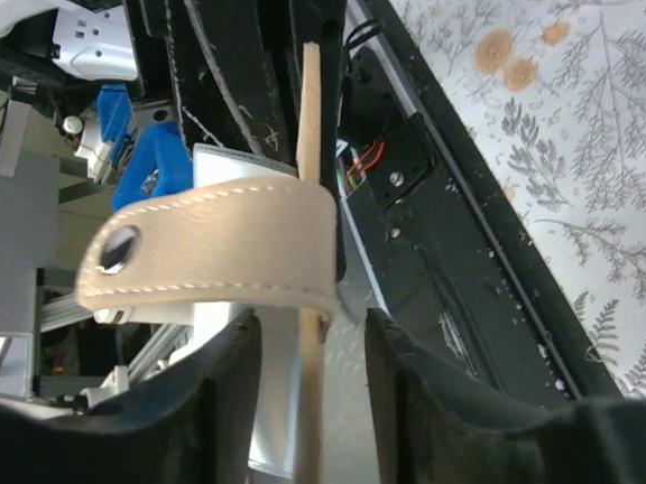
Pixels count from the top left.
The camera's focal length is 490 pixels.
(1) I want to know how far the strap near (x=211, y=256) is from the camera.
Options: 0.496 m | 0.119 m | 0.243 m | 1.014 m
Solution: 0.119 m
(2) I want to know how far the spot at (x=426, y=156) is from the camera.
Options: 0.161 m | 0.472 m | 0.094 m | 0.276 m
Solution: 0.472 m
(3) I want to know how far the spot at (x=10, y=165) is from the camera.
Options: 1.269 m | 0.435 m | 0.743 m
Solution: 0.743 m
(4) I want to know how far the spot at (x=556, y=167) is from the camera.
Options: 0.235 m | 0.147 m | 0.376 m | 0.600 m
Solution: 0.376 m
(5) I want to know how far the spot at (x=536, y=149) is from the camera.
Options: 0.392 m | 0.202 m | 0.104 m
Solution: 0.392 m
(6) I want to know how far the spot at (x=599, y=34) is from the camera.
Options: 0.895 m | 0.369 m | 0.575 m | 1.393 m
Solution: 0.369 m
